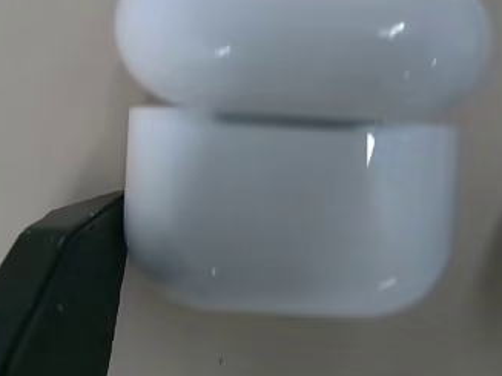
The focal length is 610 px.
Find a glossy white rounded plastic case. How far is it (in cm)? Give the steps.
Pixel: (315, 220)
Endpoints: (127, 204), (452, 226)
Apparent size = √((452 − 127)² + (226 − 204)²) = 326 px
Physical size ≈ 4.7 cm
Distance from the camera = focal length × physical size ÷ apparent size = 610 × 4.7 ÷ 326 = 8.8 cm
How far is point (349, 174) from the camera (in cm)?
8.1
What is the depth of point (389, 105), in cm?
7.9
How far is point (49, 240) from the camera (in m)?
0.073
